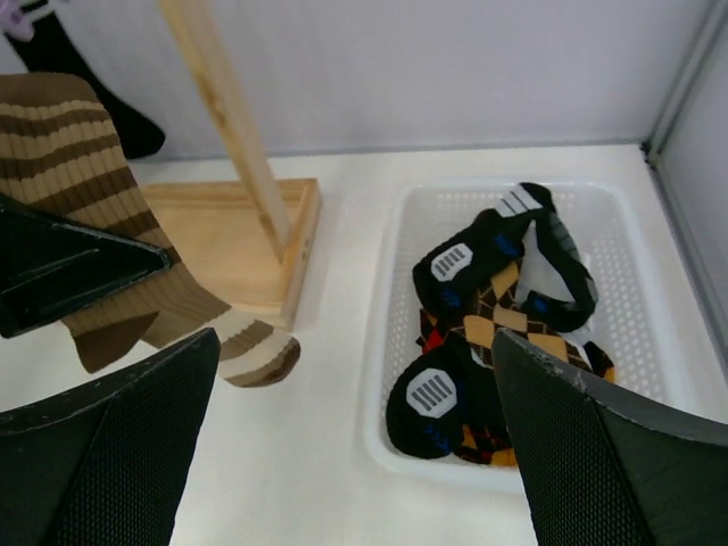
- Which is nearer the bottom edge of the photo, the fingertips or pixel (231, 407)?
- pixel (231, 407)
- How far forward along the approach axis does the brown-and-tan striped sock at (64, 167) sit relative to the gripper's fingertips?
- roughly 4.9 inches
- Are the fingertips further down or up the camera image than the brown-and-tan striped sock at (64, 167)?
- down
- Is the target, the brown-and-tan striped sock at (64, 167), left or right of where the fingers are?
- left
